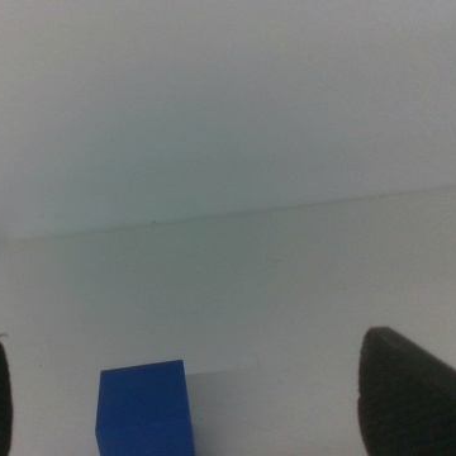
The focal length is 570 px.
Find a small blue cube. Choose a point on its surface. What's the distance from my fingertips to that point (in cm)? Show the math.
Where the fingertips would meet: pixel (190, 368), depth ≈ 11.9 cm
Small blue cube: pixel (142, 417), depth ≈ 30.6 cm
Forward = object depth − fingertip depth = 30.6 − 11.9 = 18.7 cm
Right of the fingertips ≈ -2.0 cm
Down from the fingertips ≈ 7.1 cm
Total distance = √(forward² + right² + down²) = √(18.7² + (-2.0)² + 7.1²) = 20.1 cm
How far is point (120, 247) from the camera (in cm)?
61.3
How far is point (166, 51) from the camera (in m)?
0.562
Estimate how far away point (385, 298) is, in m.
0.463
